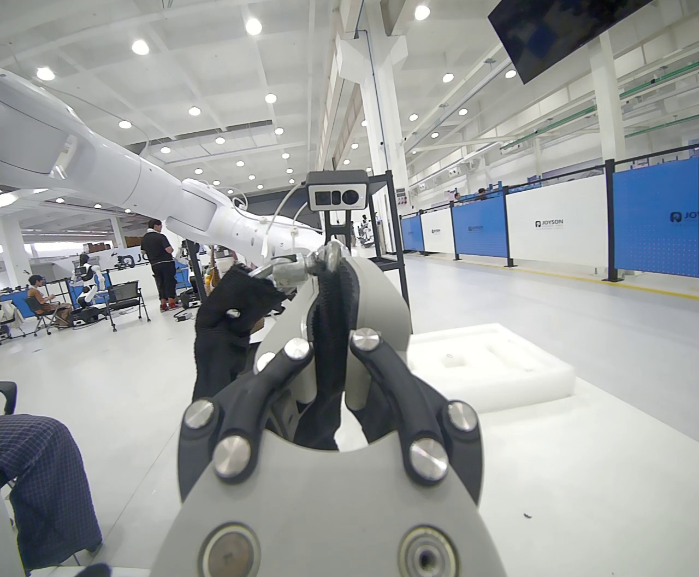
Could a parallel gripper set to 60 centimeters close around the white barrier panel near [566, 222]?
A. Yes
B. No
B
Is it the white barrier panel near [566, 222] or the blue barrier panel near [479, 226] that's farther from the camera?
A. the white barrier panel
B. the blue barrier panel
B
